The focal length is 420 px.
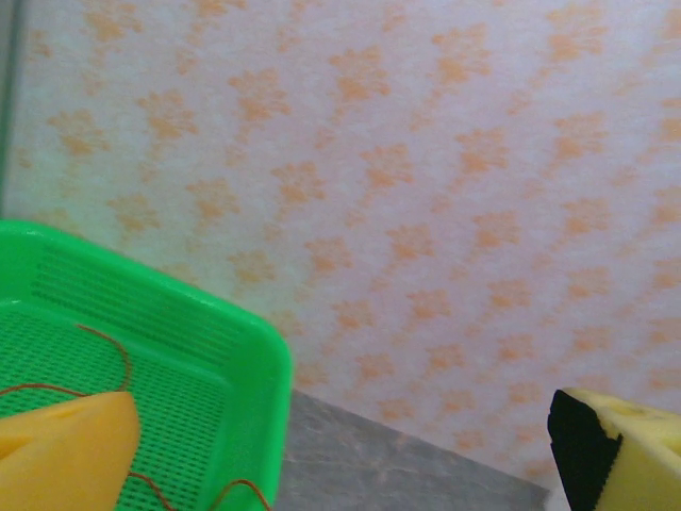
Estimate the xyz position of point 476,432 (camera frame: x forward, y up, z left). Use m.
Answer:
(0.649, -0.275, -0.220)

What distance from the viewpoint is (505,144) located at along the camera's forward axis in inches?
16.15

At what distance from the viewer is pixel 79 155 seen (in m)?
0.43

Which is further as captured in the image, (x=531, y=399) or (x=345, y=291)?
(x=531, y=399)

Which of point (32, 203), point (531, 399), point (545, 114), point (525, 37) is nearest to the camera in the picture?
point (525, 37)

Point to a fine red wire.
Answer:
(127, 363)

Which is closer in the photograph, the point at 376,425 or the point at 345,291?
the point at 345,291

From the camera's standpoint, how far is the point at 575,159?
1.364 ft

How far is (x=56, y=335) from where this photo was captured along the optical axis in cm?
47.8

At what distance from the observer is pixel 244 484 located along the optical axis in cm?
39.2

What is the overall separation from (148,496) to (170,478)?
27 millimetres

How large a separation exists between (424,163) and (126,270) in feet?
1.17

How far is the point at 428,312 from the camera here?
1.726 feet

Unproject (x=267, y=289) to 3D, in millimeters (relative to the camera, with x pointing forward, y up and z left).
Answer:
(515, -40, 83)

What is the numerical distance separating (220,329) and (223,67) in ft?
0.99

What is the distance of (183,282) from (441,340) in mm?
337

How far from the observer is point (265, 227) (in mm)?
469

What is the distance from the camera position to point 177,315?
51.1 centimetres
